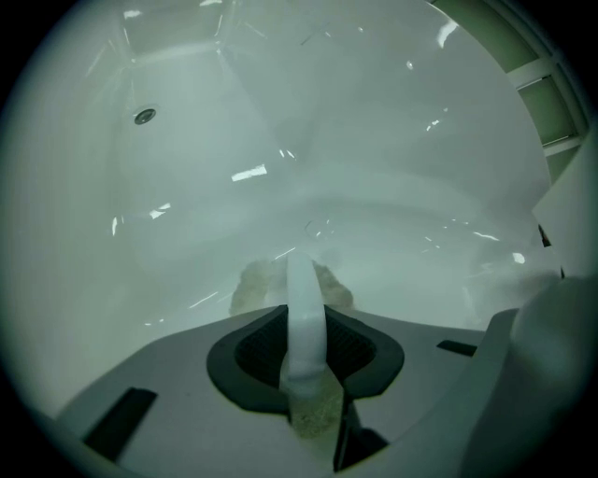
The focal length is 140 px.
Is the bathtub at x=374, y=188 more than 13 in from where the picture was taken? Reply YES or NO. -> NO
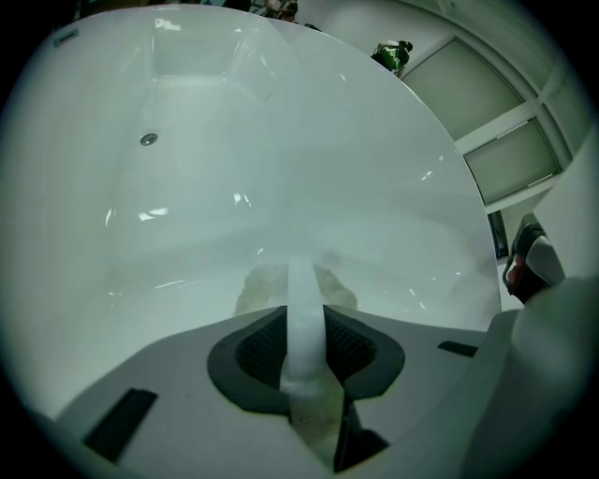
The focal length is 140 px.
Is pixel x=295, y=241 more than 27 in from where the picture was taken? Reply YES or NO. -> NO
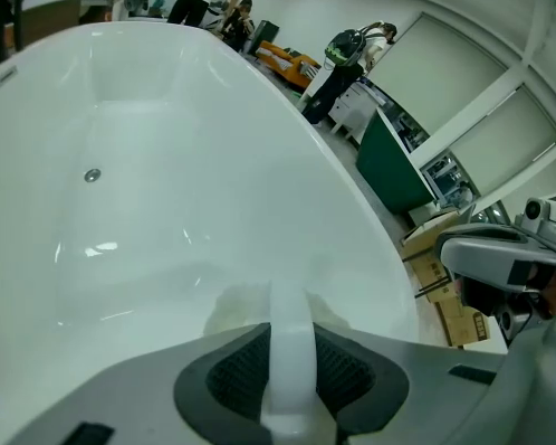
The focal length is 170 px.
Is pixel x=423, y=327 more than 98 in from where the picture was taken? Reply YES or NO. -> NO
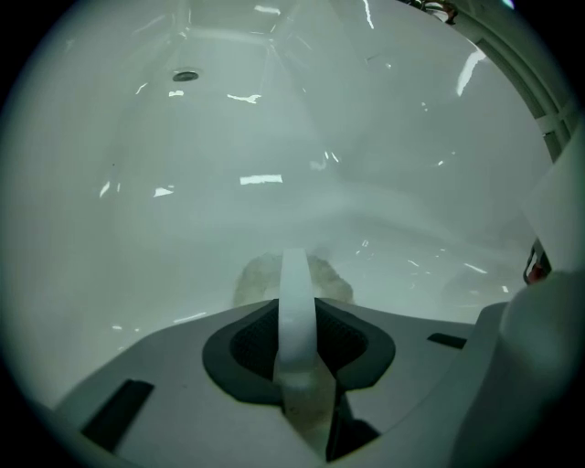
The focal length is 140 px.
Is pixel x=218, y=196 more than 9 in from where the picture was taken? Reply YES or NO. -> NO
